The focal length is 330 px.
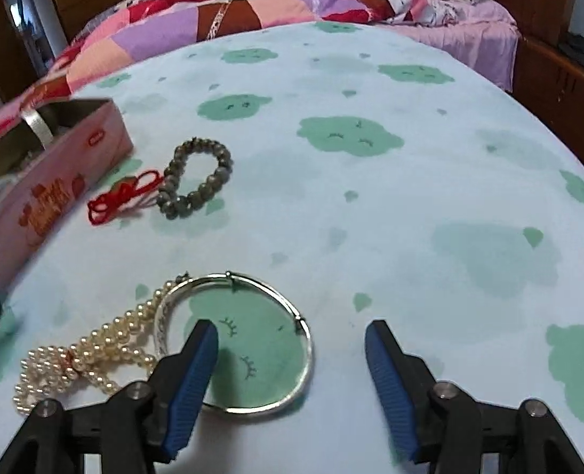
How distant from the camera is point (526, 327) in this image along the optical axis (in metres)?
0.11

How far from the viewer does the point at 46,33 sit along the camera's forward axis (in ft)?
9.14

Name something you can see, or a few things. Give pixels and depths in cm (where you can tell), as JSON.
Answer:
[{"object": "dark bead bracelet", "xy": [198, 174]}, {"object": "pearl necklace", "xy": [82, 354]}, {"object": "pink tin", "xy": [72, 178], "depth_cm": 19.7}, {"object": "silver bangle", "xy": [296, 392]}, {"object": "red tassel", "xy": [120, 195], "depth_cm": 18.2}]

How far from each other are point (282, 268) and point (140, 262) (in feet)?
0.26

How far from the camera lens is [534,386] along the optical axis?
3.55 inches

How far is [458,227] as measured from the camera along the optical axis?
14.9 cm

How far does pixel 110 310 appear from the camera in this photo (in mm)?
143

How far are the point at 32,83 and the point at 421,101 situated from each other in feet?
13.90

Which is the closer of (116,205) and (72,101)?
(116,205)

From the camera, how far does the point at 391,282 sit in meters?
0.14

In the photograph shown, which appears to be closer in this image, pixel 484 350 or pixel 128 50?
pixel 484 350

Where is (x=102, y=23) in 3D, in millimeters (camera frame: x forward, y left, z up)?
(848, 679, 781)

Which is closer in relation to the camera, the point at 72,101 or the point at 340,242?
the point at 340,242

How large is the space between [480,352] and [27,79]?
169.76 inches

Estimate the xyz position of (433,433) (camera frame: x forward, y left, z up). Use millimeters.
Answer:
(62, -34, -47)

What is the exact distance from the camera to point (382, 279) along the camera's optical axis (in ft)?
0.45

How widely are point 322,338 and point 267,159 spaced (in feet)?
0.40

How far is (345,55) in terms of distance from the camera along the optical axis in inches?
11.79
